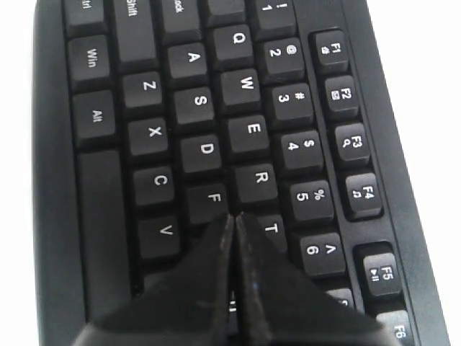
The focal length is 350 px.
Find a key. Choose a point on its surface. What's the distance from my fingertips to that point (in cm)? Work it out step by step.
Where the fingertips would meet: at (234, 258), depth ≈ 12.0 cm
Key: at (88, 54), depth ≈ 14.3 cm
Forward = object depth − fingertip depth = 14.3 − 12.0 = 2.3 cm
Right of the fingertips ≈ -5.8 cm
Down from the fingertips ≈ -7.5 cm
Straight-line distance = √(forward² + right² + down²) = √(2.3² + (-5.8)² + (-7.5)²) = 9.8 cm
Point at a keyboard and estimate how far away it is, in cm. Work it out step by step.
Position in the image: (184, 112)
Opposite edges: (34, 173), (407, 173)
Apparent span = 407 − 34 = 373 px
Actual span ≈ 14.3 cm
Distance = focal length × actual span ÷ apparent span = 350 × 14.3 ÷ 373 = 13.4 cm
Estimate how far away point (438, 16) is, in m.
0.164
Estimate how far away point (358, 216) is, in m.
0.131
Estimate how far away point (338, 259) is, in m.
0.126
